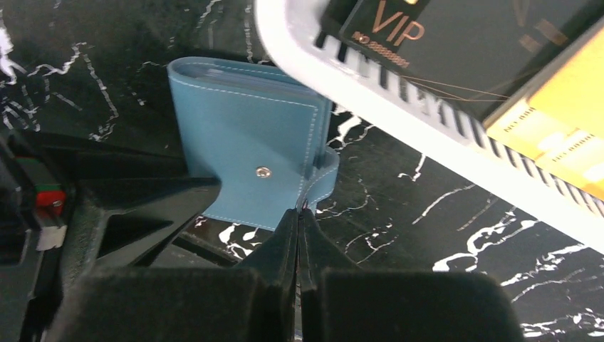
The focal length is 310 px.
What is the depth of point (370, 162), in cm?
17.7
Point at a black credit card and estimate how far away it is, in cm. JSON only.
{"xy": [456, 35], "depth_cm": 11.2}
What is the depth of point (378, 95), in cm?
10.8
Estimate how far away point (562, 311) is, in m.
0.249
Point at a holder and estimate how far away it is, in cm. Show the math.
Position in the image: (242, 135)
Edges: (183, 148), (326, 134)
Size in pixels = √((326 − 183)² + (148 − 134)²) = 144 px
True size ≈ 8.0 cm
Depth = focal length × true size / size in pixels = 310 × 8.0 / 144 = 17.2 cm
